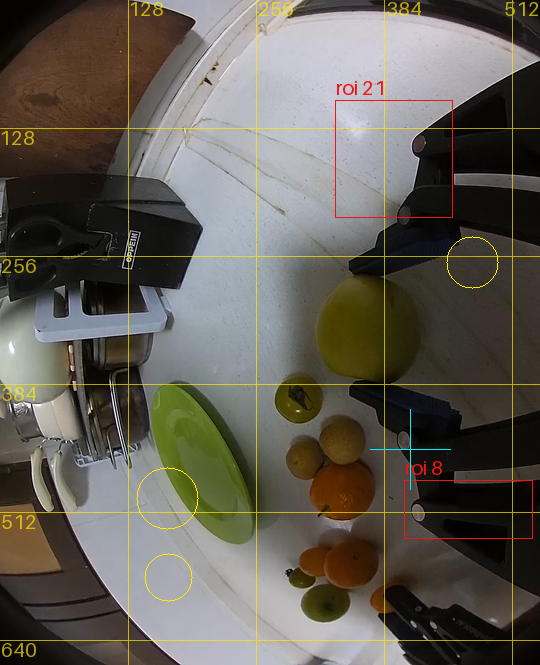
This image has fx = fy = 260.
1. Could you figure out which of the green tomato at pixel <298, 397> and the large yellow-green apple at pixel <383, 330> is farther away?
The green tomato
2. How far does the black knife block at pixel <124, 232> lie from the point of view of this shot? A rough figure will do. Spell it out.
One hundred ninety-two millimetres
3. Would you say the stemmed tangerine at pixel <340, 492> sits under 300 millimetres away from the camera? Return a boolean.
True
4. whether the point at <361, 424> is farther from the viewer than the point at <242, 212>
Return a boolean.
False
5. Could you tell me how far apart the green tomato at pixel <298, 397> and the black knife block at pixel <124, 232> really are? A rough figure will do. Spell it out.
Two hundred nine millimetres
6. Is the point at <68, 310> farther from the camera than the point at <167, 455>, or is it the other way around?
The point at <167, 455>
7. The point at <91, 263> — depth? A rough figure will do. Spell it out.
One hundred ninety-one millimetres
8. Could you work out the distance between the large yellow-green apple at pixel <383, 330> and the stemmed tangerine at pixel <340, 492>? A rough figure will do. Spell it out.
Ninety-six millimetres
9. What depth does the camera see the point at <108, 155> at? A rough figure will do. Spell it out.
Two hundred eighteen millimetres
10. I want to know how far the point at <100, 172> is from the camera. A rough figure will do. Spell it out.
Two hundred twenty-eight millimetres
